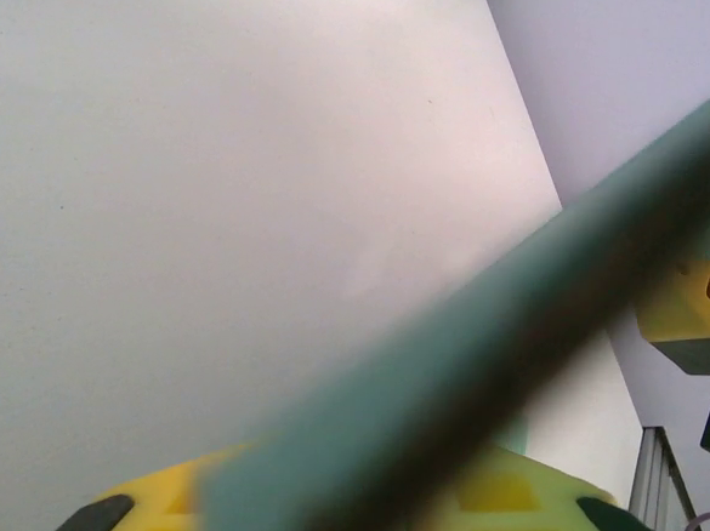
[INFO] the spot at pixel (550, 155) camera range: 704 millimeters
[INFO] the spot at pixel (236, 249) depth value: 213 millimeters
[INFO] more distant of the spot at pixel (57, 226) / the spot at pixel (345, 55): the spot at pixel (345, 55)
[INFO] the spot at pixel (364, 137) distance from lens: 323 millimeters
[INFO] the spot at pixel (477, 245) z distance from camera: 414 millimeters
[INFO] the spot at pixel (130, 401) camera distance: 159 millimeters
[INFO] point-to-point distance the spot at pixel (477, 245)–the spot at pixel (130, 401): 320 millimeters
